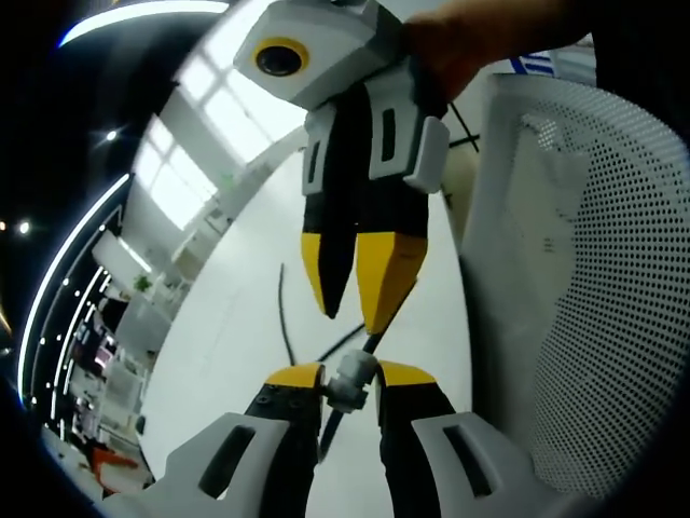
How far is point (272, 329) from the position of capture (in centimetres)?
41.7

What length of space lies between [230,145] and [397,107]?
10.920 feet

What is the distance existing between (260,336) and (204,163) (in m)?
3.32

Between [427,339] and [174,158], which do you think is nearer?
[427,339]

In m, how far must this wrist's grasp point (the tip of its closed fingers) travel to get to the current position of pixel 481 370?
0.16

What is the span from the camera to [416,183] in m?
0.08

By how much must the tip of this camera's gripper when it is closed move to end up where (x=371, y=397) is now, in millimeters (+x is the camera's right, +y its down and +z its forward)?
(24, 101, 120)

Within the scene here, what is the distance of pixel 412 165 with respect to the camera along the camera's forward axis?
0.250 feet

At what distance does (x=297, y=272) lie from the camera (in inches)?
19.71

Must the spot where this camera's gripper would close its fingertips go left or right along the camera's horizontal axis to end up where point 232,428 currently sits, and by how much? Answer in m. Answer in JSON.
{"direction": "left", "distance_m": 0.037}

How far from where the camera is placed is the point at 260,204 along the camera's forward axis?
1.20m

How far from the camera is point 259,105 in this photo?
2.18 metres

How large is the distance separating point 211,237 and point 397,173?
3.52 metres

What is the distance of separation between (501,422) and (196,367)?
2.231 feet

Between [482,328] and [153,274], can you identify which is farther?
[153,274]

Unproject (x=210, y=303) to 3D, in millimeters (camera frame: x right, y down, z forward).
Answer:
(-484, 146, 690)

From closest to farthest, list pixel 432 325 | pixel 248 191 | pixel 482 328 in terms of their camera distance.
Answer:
1. pixel 482 328
2. pixel 432 325
3. pixel 248 191

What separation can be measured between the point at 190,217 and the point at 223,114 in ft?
5.60

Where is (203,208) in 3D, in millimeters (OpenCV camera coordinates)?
(-2217, -815, 2914)

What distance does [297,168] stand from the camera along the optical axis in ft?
4.25

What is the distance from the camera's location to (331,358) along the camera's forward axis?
30.4 centimetres

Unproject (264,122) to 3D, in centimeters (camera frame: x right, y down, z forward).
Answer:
(-105.8, -176.4, 235.6)

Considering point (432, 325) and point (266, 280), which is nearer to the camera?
point (432, 325)

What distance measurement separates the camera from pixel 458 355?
21.4 cm

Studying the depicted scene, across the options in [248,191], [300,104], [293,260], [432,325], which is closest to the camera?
[300,104]

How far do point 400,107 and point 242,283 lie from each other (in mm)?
669

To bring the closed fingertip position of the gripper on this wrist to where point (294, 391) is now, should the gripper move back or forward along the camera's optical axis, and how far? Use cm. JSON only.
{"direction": "back", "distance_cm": 3.7}
